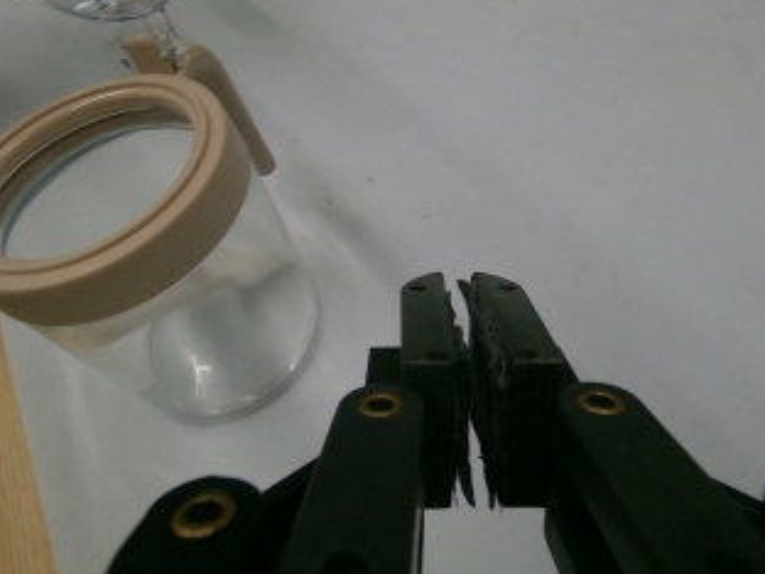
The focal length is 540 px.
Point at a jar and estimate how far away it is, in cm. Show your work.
Pixel: (204, 315)
Opposite edges: (77, 355), (226, 113)
Size in pixels = √((226 − 77)² + (355 − 113)²) = 284 px
Actual size ≈ 8.0 cm
Depth = focal length × actual size / size in pixels = 540 × 8.0 / 284 = 15.2 cm
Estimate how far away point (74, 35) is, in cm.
37.0
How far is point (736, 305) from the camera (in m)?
0.190
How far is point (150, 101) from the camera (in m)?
0.160
